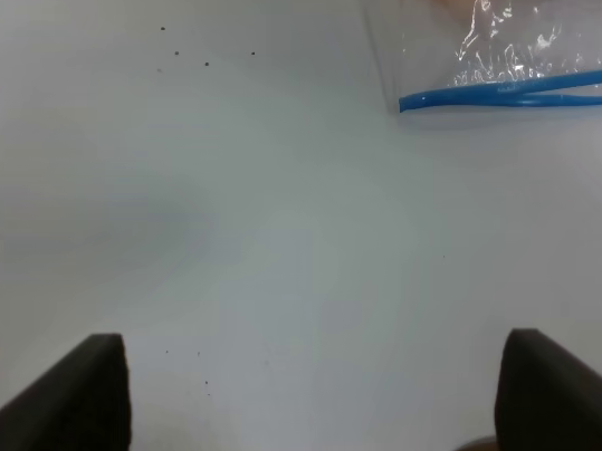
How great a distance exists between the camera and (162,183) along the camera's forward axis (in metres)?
0.411

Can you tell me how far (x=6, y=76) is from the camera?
0.451m

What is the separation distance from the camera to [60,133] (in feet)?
1.402

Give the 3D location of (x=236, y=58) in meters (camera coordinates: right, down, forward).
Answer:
(-0.045, -0.115, 0.466)

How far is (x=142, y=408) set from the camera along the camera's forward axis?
34.7cm

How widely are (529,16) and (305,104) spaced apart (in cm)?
18.6

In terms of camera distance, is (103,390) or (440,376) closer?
(103,390)

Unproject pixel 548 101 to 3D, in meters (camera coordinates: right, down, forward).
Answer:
(0.164, -0.082, 0.451)

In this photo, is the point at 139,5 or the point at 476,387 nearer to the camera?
the point at 476,387

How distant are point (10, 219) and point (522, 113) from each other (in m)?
0.327

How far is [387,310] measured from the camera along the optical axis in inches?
14.74

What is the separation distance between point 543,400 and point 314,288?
27.7 cm

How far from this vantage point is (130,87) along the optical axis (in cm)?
45.0

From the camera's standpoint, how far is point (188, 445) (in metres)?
0.337

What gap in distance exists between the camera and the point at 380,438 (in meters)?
0.342

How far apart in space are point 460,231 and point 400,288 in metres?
0.054

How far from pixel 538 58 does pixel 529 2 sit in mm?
58

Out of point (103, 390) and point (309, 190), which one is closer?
point (103, 390)

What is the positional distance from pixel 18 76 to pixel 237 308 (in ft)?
0.738

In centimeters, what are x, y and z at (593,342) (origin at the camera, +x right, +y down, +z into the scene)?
(15.7, 6.2, 36.8)

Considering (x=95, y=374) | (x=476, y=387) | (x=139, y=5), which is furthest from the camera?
(x=139, y=5)

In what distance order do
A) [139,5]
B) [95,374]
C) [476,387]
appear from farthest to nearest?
[139,5] → [476,387] → [95,374]

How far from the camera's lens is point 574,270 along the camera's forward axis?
1.278 ft
